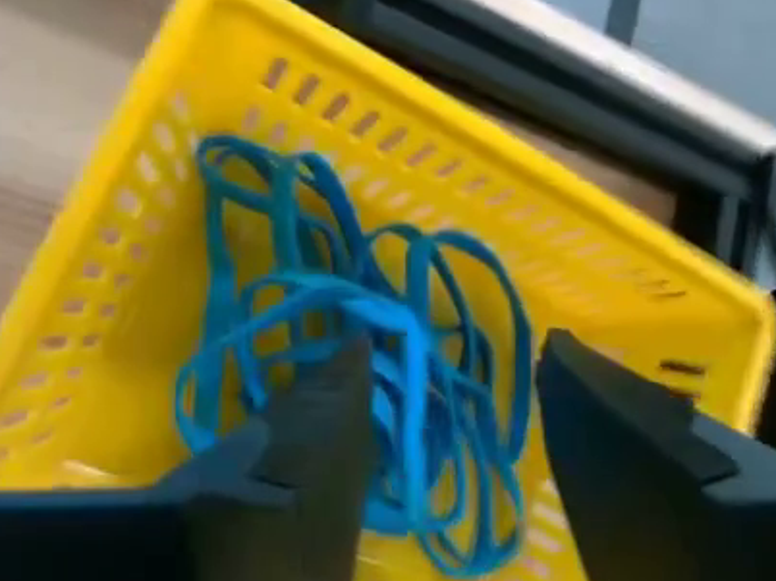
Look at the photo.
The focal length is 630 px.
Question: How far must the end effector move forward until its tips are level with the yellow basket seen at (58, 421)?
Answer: About 0.016 metres

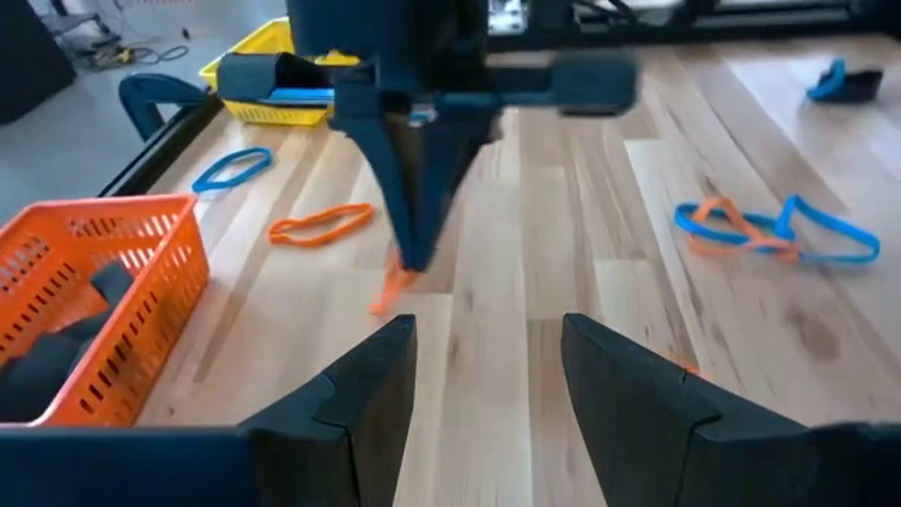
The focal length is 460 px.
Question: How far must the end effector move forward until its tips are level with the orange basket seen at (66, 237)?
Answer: About 0.185 metres

